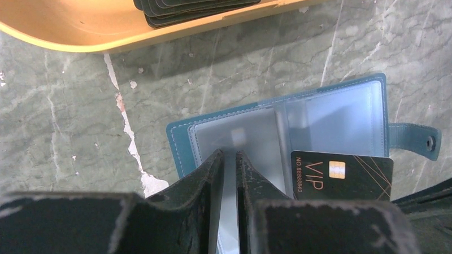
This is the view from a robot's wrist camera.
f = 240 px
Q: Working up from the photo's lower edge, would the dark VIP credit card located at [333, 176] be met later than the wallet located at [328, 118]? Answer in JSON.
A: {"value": "no"}
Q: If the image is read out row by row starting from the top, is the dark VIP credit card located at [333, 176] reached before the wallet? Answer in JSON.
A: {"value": "no"}
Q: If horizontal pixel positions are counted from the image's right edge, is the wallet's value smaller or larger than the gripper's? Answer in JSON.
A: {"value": "smaller"}
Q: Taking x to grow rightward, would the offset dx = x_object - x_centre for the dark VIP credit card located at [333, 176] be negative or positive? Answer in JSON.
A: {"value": "positive"}
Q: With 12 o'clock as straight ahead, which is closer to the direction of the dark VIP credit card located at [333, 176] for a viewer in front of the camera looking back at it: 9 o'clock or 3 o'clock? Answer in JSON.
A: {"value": "9 o'clock"}
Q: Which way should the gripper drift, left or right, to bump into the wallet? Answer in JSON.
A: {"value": "right"}
